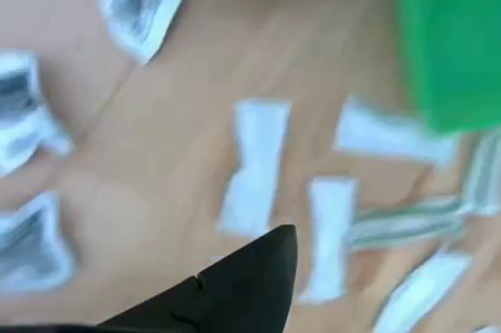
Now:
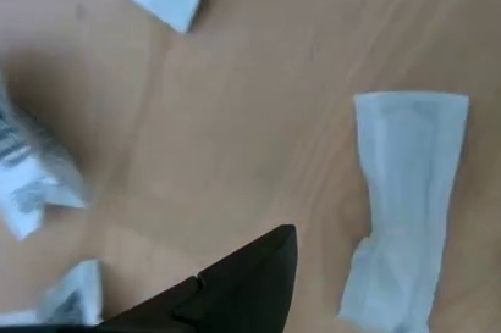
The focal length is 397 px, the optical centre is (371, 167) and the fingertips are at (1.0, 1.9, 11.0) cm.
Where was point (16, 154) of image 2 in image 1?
[27, 115]
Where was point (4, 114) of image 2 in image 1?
[32, 88]
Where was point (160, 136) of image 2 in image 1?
[119, 115]
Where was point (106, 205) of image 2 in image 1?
[74, 154]
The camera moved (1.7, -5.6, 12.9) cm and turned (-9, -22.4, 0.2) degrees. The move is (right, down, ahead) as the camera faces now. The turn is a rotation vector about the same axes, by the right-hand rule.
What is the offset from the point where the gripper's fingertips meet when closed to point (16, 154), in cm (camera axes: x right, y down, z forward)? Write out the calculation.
In image 1: (27, 115)
Lens distortion: small
Without the rotation = (27, 115) rotated by (9, 22.4, -0.2) degrees = (232, 68)
Shift in x = 232 - 16 = 216 px
Pixels from centre = 232 - 371 = -139 px
Depth = (focal length × move right - pixels from centre × move ahead) / shift = (397 × 1.7 - (-139) × 12.9) / 216 = (674.9 - (-1793.1)) / 216 = 2468 / 216 = 11.4 cm
Right of the camera = (x - centre x) × depth / focal length = (16 - 371) × 11.4 / 397 = -10.2 cm
Down from the camera = (y - centre y) × depth / focal length = (154 - 167) × 11.4 / 397 = -0.4 cm
From the fingertips = (right, down, depth) - fingertips = (-10.2, -0.4, 11.4) - (1.0, 1.9, 11.0) = (-11.2, -2.3, 0.4) cm
If I closed now, would that point be between the fingertips? no
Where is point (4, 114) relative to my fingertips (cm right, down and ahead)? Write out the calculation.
In image 1: (32, 88)
Lens distortion: small
Without the rotation = (32, 88) rotated by (9, 22.4, -0.2) degrees = (234, 44)
Shift in x = 234 - 4 = 230 px
Pixels from centre = 234 - 371 = -137 px
Depth = (focal length × move right - pixels from centre × move ahead) / shift = (397 × 1.7 - (-137) × 12.9) / 230 = (674.9 - (-1767.3)) / 230 = 2442.2 / 230 = 10.6 cm
Right of the camera = (x - centre x) × depth / focal length = (4 - 371) × 10.6 / 397 = -9.8 cm
Down from the camera = (y - centre y) × depth / focal length = (114 - 167) × 10.6 / 397 = -1.4 cm
From the fingertips = (right, down, depth) - fingertips = (-9.8, -1.4, 10.6) - (1.0, 1.9, 11.0) = (-10.8, -3.3, -0.4) cm
If I closed now, would that point be between the fingertips? no
